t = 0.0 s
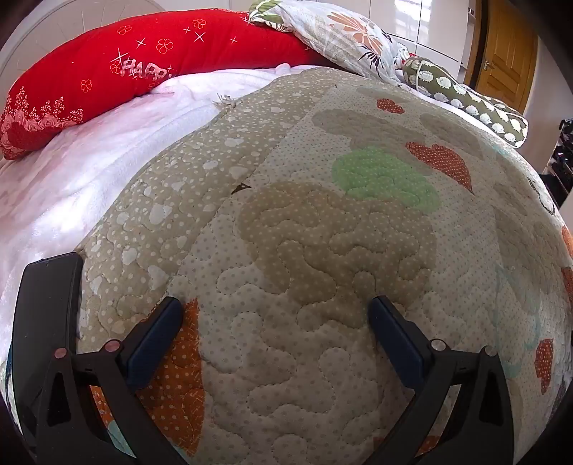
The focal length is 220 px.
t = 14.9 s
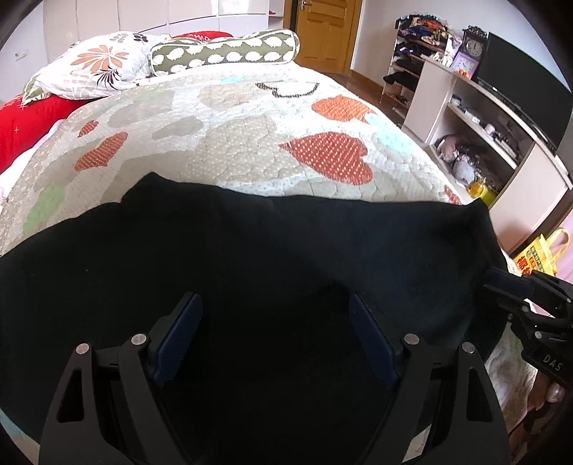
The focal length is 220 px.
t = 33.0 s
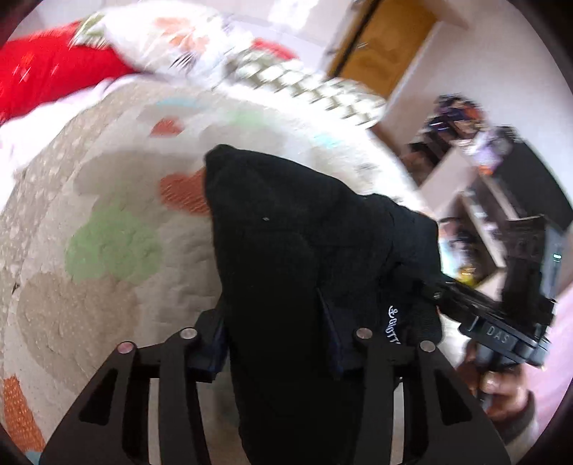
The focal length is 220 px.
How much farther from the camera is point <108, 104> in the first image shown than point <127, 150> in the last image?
5in.

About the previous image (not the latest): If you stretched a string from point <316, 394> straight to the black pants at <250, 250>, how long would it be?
Around 4in.

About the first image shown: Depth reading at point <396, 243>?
Around 5in.

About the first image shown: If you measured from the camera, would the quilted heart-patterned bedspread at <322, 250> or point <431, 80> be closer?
The quilted heart-patterned bedspread at <322, 250>.

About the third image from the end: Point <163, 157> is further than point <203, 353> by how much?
Around 4in.

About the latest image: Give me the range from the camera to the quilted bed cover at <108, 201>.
Around 7in.

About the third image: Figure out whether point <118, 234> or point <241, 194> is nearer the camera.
Point <241, 194>.

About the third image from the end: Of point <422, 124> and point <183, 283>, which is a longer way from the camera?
Point <422, 124>.

